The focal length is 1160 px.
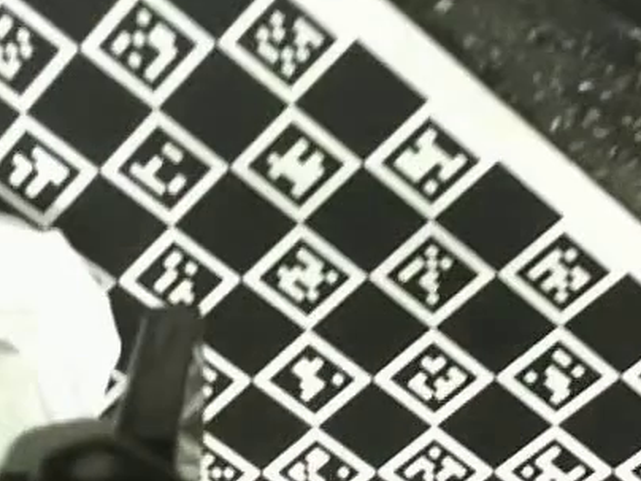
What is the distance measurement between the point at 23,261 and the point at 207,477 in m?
0.081

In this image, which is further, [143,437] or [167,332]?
[167,332]

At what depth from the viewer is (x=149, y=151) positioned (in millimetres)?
247

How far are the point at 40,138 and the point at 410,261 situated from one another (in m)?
0.084

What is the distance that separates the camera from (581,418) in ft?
0.905

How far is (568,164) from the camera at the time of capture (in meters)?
0.247

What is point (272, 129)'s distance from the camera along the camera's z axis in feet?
0.796

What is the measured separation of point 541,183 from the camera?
24.7 cm

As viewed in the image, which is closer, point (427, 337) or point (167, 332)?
point (167, 332)

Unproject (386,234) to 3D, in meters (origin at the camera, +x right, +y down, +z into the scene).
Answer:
(0.014, -0.002, 0.254)

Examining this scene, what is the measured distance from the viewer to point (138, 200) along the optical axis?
0.829 ft

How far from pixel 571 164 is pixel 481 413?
0.066m

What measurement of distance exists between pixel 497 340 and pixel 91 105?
0.343ft

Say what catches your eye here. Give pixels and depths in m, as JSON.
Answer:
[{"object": "flat black-and-white checkered mat", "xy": [421, 321], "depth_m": 0.265}]

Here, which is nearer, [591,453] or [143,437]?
[143,437]

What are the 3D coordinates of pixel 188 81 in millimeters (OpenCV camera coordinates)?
(-27, -33, 238)

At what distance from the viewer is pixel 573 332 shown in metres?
0.264

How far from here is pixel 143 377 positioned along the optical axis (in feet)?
0.441
